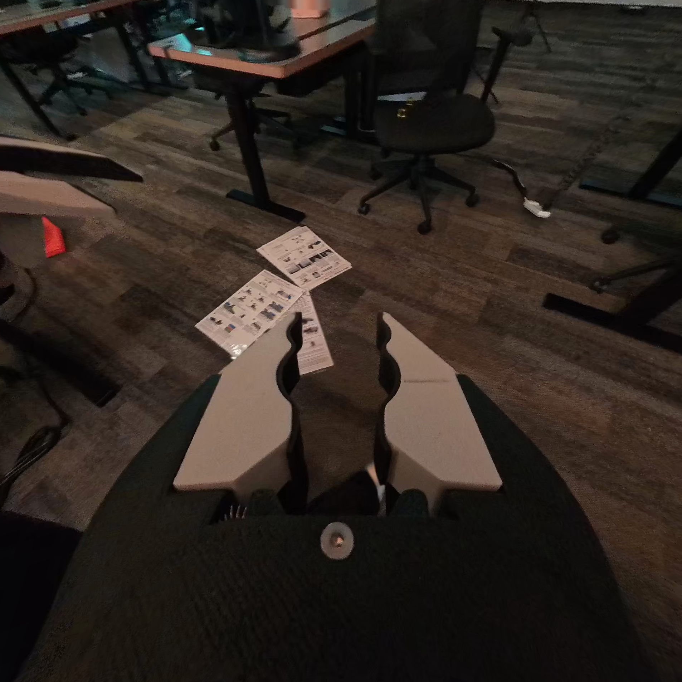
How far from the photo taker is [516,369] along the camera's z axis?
109.7cm

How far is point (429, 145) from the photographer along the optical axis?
1221 mm

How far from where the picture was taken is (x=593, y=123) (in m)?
2.16

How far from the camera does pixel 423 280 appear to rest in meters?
1.37

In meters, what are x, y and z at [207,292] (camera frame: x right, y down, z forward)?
(-0.642, -0.233, 1.383)

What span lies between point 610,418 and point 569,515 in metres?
1.29

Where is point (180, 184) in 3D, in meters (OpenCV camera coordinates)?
(-1.083, -1.061, 1.941)

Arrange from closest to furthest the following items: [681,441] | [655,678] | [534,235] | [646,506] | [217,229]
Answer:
[655,678] → [646,506] → [681,441] → [534,235] → [217,229]

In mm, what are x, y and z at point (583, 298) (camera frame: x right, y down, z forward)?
(1064, -187, 1268)

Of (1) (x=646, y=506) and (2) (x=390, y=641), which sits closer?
(2) (x=390, y=641)

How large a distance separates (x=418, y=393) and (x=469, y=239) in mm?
1661

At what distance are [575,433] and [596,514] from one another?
0.23 meters

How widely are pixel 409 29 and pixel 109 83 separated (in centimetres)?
373.2

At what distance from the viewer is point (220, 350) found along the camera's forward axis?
3.925ft

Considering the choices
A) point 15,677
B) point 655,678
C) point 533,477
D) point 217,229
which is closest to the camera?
point 655,678

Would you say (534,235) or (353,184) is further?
(353,184)

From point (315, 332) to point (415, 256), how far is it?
0.67 metres

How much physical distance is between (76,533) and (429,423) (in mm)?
351

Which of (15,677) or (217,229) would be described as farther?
(217,229)

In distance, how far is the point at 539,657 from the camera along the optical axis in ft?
0.13

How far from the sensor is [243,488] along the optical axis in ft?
0.21

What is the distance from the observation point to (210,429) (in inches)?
2.96

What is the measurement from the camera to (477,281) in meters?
1.35
